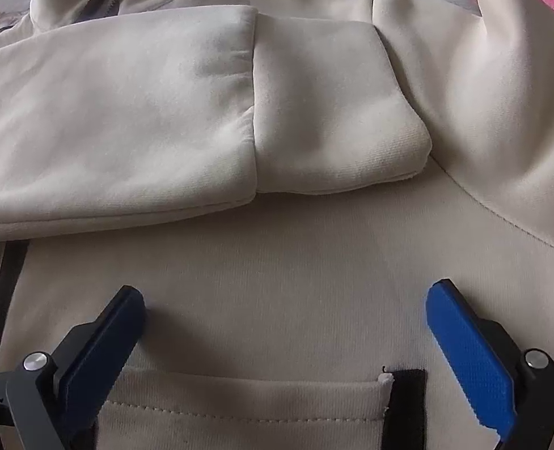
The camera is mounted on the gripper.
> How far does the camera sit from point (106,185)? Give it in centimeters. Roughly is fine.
roughly 13 centimetres
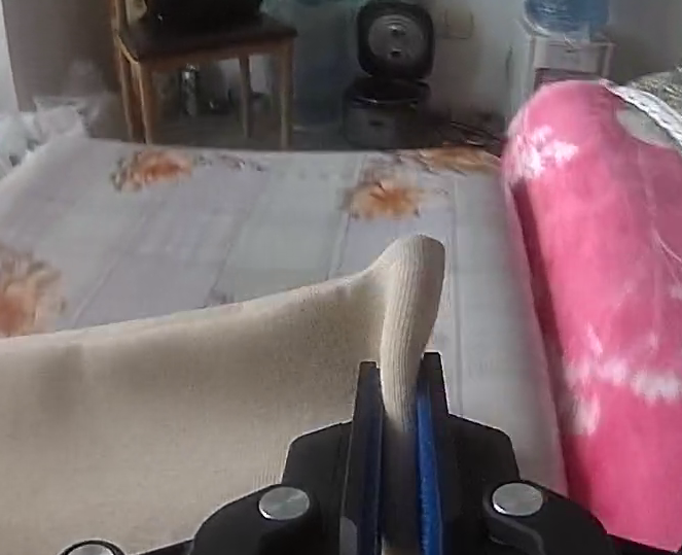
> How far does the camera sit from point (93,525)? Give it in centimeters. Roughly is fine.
roughly 14 centimetres
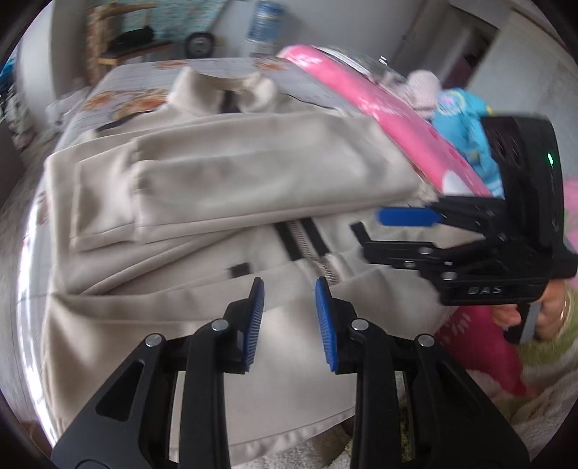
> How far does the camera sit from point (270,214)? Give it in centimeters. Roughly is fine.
roughly 19 centimetres
